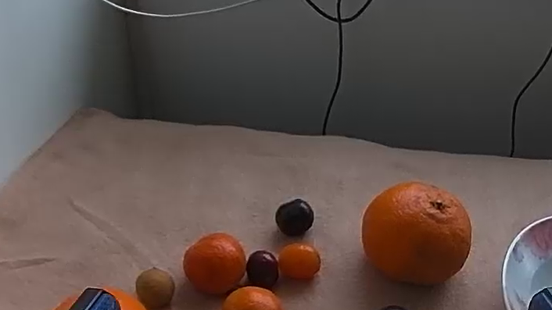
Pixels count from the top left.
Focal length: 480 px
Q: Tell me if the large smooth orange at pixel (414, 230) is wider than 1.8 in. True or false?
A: true
